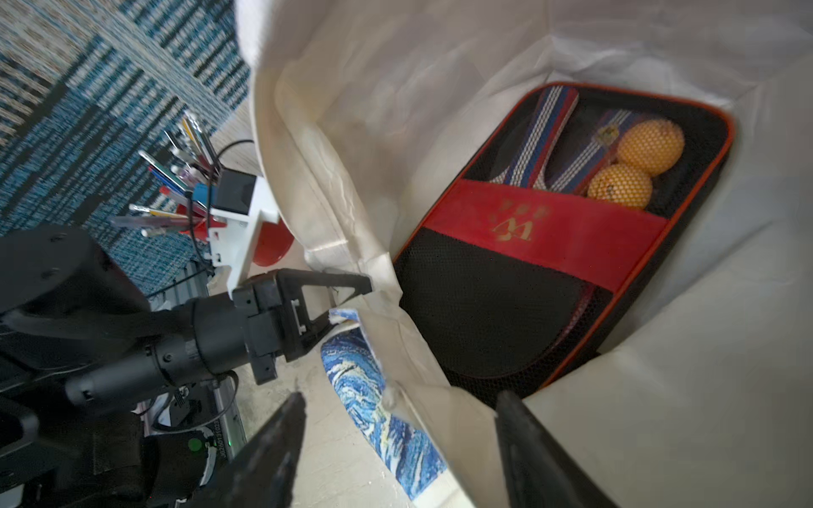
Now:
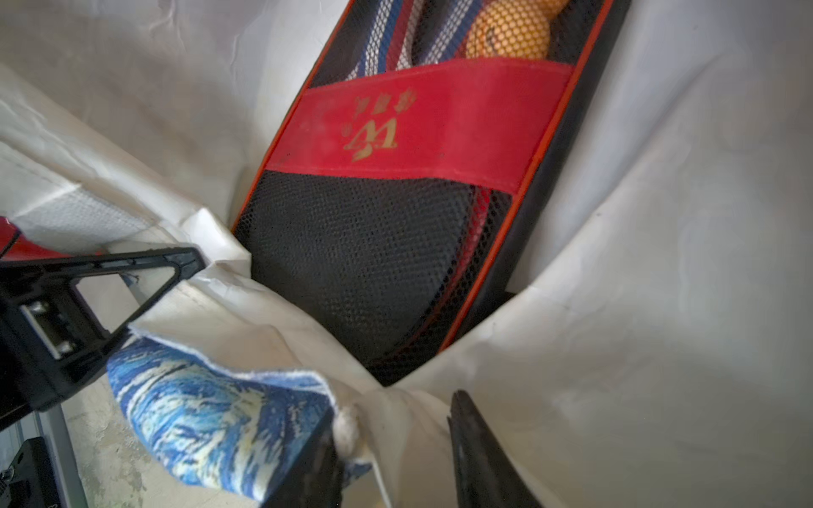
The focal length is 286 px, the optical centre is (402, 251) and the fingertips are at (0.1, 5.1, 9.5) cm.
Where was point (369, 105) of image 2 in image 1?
[512, 207]
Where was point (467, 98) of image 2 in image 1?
[588, 224]
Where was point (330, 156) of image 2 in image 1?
[477, 232]
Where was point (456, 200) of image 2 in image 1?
[571, 287]
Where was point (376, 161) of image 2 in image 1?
[513, 246]
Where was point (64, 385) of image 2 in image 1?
[300, 350]
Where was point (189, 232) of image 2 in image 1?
[369, 267]
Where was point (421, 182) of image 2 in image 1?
[547, 270]
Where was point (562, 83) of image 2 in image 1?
[658, 229]
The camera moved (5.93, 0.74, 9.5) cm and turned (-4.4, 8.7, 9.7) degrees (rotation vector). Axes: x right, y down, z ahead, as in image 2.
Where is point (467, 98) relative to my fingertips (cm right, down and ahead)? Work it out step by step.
In image 1: (588, 224)
Lens distortion: small, but non-square pixels can throw off triangulation
Depth by eye ≈ 12.4 cm
Right of the camera ≈ 2.9 cm
Down from the camera ≈ -6.2 cm
Offset = (right, down, depth) - fingertips = (2.9, -6.2, 12.4) - (0.1, 5.1, 9.5) = (2.8, -11.3, 2.9) cm
Between the fingers? no
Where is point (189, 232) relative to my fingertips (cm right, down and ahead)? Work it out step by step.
In image 1: (369, 267)
Lens distortion: small
With the camera's turn undone = (369, 267) rotated by (4.4, -8.7, -9.7) degrees = (326, 254)
Shift in x = 326 - 189 = 137 px
Pixels from centre = 326 - 402 = -76 px
Depth = (focal length · move right - pixels from centre · move ahead) / shift = (286 · 5.93 - (-76) · 9.5) / 137 = (1695.98 - (-722)) / 137 = 2417.98 / 137 = 17.6 cm
Right of the camera = (x - centre x) · depth / focal length = (189 - 402) · 17.6 / 286 = -13.1 cm
Down from the camera = (y - centre y) · depth / focal length = (232 - 251) · 17.6 / 286 = -1.2 cm
Offset = (right, down, depth) - fingertips = (-13.1, -1.2, 17.6) - (0.1, 5.1, 9.5) = (-13.2, -6.3, 8.1) cm
Between the fingers? no
